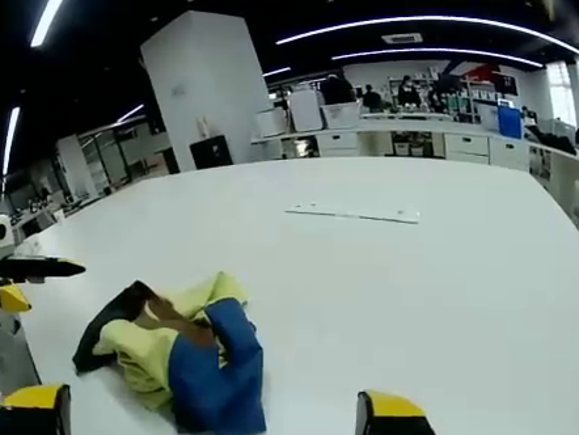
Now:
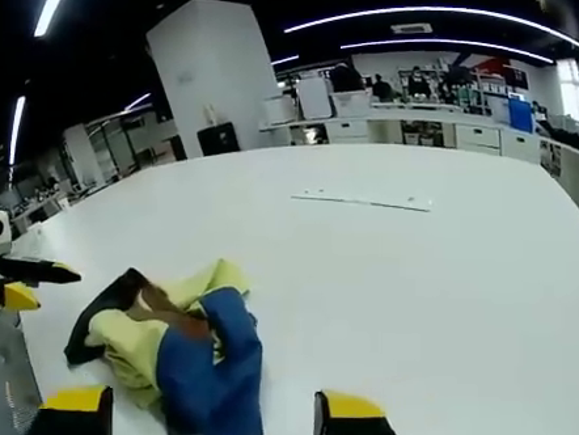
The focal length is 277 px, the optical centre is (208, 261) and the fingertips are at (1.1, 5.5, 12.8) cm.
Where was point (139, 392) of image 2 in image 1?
[148, 395]
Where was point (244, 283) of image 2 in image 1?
[242, 294]
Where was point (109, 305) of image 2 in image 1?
[117, 316]
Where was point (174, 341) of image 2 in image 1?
[184, 347]
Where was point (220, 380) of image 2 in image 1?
[226, 381]
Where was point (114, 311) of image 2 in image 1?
[122, 320]
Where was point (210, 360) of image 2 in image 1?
[216, 364]
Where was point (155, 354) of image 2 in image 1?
[166, 359]
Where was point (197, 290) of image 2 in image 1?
[200, 300]
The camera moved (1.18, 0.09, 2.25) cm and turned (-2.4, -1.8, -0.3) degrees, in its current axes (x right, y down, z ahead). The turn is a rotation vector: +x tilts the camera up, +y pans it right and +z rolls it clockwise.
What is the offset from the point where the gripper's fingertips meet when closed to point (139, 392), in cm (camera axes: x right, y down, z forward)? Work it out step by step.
Match in image 1: (148, 395)
Lens distortion: too large to triangulate
Depth ≈ 22.6 cm
Right of the camera ≈ -6.3 cm
Down from the camera ≈ 11.8 cm
Offset = (right, down, depth) - fingertips = (-6.3, 11.8, 22.6) - (1.1, 5.5, 12.8) = (-7.4, 6.3, 9.8) cm
Between the fingers? no
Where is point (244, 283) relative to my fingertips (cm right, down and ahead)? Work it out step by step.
Match in image 1: (242, 294)
Lens distortion: small
Corrected for the turn = (242, 294) rotated by (2.4, 1.8, 0.3) degrees = (251, 283)
Parallax in x = 251 - 244 = 7 px, too small to triangulate
Depth ≈ 33.0 cm
Right of the camera = (x - centre x) * depth / focal length = (244 - 208) * 33.0 / 277 = 4.3 cm
Down from the camera = (y - centre y) * depth / focal length = (283 - 261) * 33.0 / 277 = 2.6 cm
Offset = (right, down, depth) - fingertips = (4.3, 2.6, 33.0) - (1.1, 5.5, 12.8) = (3.2, -2.9, 20.2) cm
Between the fingers? no
